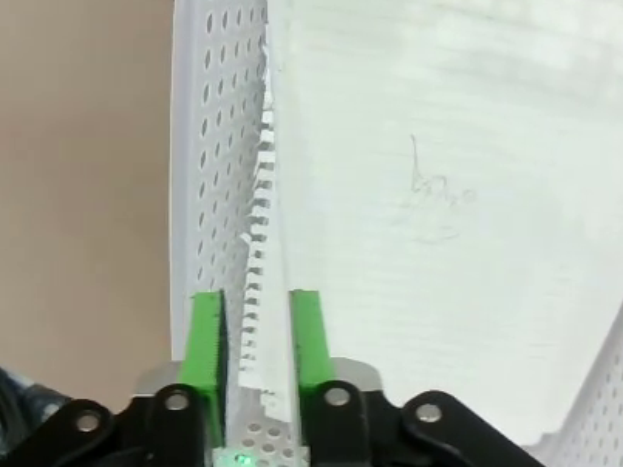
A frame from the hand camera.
farther of the point at (99,322) and the point at (68,88): point at (99,322)
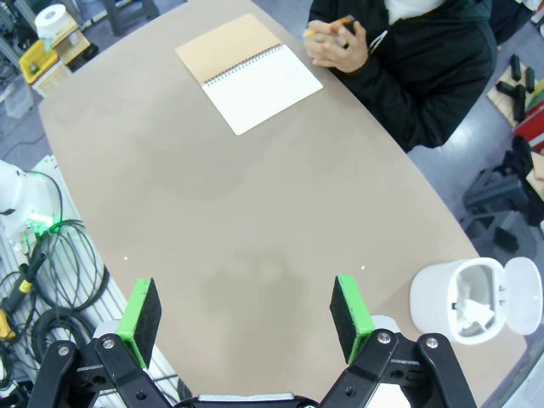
farther of the point at (50,253) and the point at (444,320): point at (50,253)
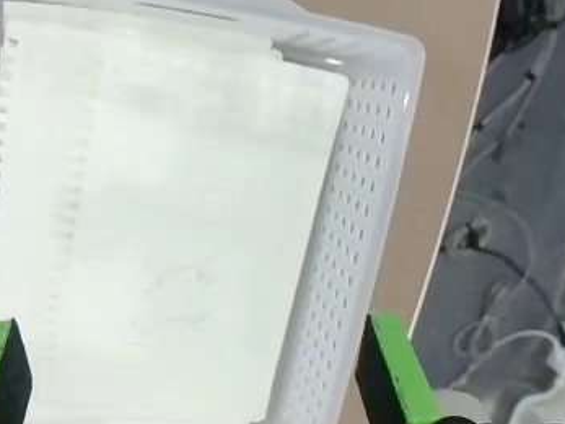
farther of the point at (440,325) and the point at (49,7): point at (440,325)
